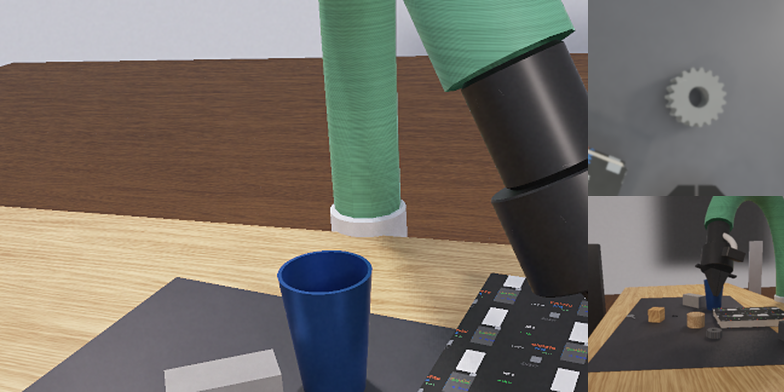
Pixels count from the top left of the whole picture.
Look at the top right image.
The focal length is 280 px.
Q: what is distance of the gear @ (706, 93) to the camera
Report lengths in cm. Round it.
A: ~17 centimetres
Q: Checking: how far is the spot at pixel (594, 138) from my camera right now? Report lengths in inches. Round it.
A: ~7 inches
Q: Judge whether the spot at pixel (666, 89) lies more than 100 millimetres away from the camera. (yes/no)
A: yes
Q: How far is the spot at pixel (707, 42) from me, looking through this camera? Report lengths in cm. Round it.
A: ~19 centimetres
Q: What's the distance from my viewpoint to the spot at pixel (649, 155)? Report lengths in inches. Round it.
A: ~7 inches
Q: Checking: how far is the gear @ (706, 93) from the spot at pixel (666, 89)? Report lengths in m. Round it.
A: ~0.03 metres
